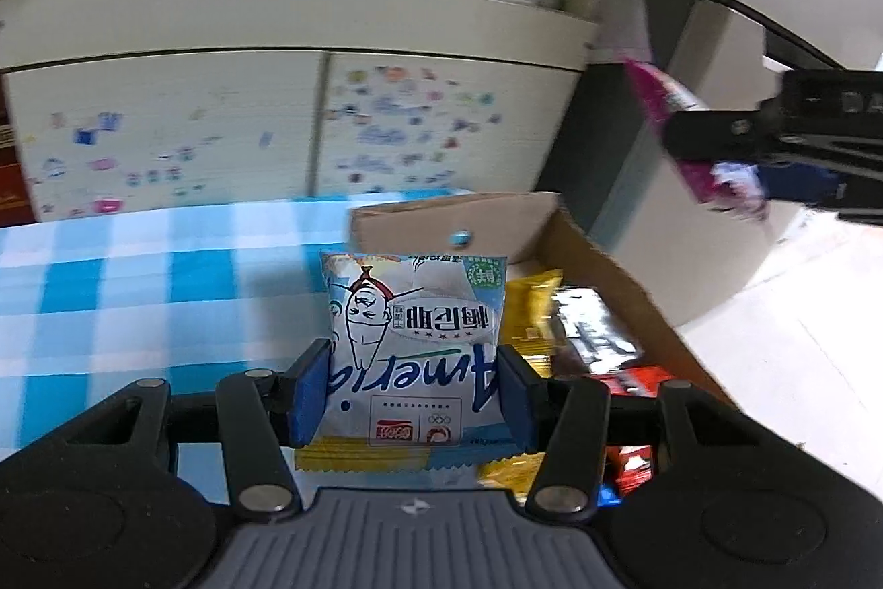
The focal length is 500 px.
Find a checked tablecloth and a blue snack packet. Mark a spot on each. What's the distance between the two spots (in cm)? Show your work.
Checked tablecloth: pixel (94, 307), depth ≈ 30.8 cm
Blue snack packet: pixel (413, 344), depth ≈ 13.9 cm
Gap across the image ≈ 23.4 cm
Depth gap = 30.8 - 13.9 = 16.9 cm
Total distance = √(gap across the image² + depth gap²) = √(23.4² + 16.9²) = 28.9 cm
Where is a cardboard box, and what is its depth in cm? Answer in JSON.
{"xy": [605, 266], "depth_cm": 37.5}
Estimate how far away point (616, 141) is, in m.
0.543
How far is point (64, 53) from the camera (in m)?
0.280
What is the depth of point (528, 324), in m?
0.299
